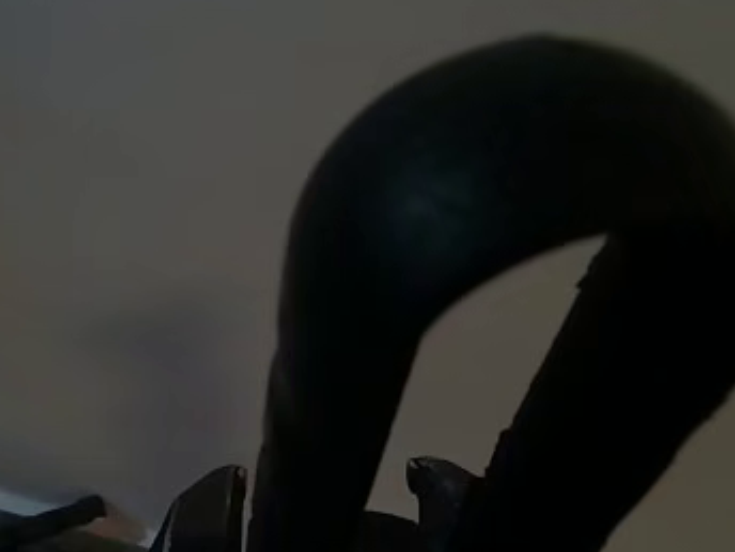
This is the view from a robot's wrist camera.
If I'm looking through this camera, how far away is the spot at column 28, row 309? Use metres. Number only.
0.425
In this picture, how far from the camera is the spot at column 377, row 11? Use metres. Number only.
0.264
How far back from the lens is the spot at column 186, row 210? Use metres. Number only.
0.343
